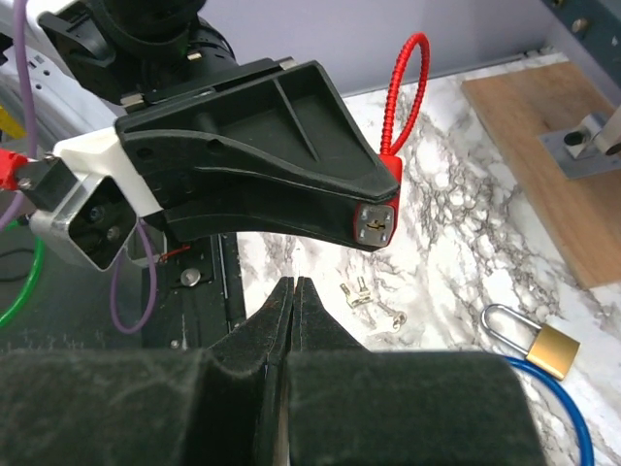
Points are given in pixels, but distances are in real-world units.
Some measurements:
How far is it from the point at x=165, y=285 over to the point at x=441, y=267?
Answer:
About 41.5 cm
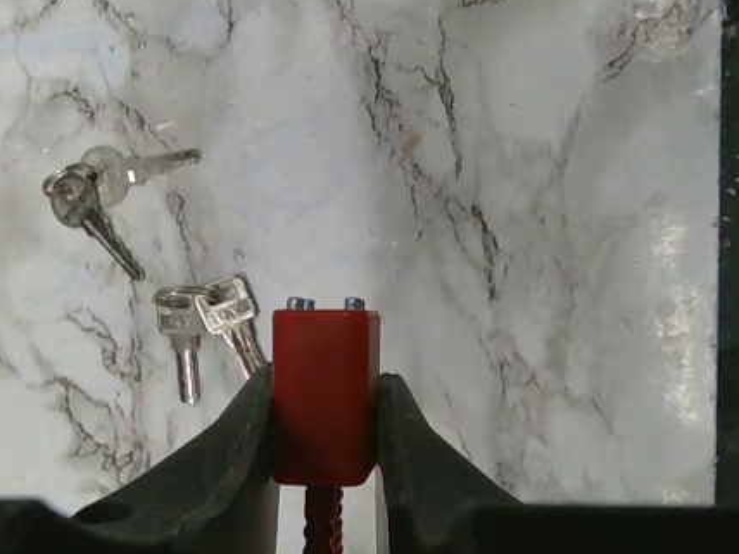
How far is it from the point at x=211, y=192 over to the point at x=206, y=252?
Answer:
About 2.1 cm
